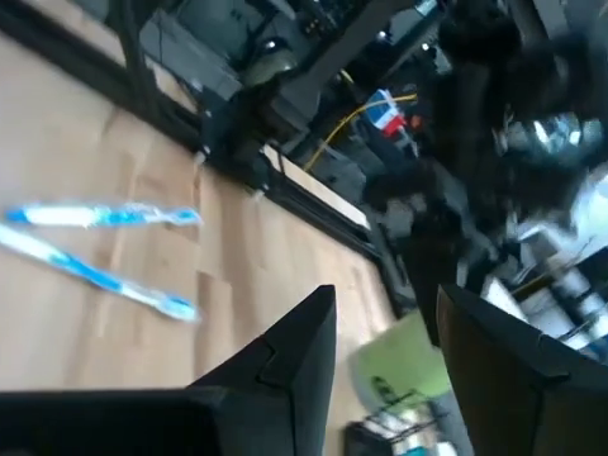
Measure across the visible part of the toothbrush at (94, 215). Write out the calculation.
True span ≈ 20.1 cm
Edge pixels: (5, 216), (198, 214)
Span in the image = √((198 - 5)² + (216 - 214)²) = 193 px
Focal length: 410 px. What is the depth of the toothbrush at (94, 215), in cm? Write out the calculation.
Distance = focal length · true span / span in the image = 410 · 20.1 / 193 = 42.7 cm
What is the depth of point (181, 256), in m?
0.44
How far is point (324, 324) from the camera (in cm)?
8.0
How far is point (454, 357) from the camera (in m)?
0.09
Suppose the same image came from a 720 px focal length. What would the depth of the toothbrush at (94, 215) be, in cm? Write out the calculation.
Distance = focal length · true span / span in the image = 720 · 20.1 / 193 = 75.0 cm
